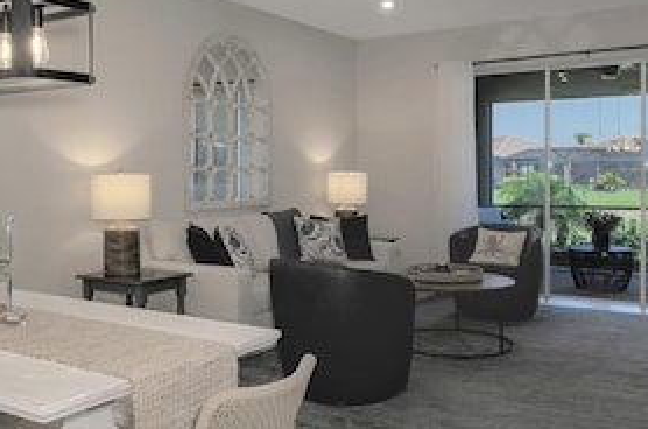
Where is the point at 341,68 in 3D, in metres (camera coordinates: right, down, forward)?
(0.16, -1.51, 7.71)

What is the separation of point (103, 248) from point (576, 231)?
14.7 feet

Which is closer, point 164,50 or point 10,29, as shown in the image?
point 10,29

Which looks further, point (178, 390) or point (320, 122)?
point (320, 122)

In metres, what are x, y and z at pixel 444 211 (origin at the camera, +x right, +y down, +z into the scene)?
(1.14, -0.05, 7.42)

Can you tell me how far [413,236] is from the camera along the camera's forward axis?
7762 mm

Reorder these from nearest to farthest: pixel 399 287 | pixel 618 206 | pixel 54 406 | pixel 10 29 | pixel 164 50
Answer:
pixel 54 406 < pixel 10 29 < pixel 399 287 < pixel 164 50 < pixel 618 206

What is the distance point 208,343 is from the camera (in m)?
2.23

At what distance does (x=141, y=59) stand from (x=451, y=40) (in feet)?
11.4

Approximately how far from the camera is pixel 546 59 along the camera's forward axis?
7.10 m

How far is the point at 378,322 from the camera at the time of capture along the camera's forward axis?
12.8 feet

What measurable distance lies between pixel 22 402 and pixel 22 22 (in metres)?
1.03

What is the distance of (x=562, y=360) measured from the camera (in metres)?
5.10

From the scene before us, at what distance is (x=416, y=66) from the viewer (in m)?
7.66

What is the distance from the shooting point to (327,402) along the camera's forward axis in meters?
4.03

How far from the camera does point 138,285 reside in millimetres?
4421

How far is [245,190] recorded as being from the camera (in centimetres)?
640

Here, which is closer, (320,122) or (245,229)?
(245,229)

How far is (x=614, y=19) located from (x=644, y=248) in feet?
6.66

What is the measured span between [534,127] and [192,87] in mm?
3462

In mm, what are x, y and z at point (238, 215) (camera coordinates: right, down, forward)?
(-720, 4, 6149)

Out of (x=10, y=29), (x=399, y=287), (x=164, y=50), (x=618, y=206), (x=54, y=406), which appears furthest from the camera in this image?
(x=618, y=206)

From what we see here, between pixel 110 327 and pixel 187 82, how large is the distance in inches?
137
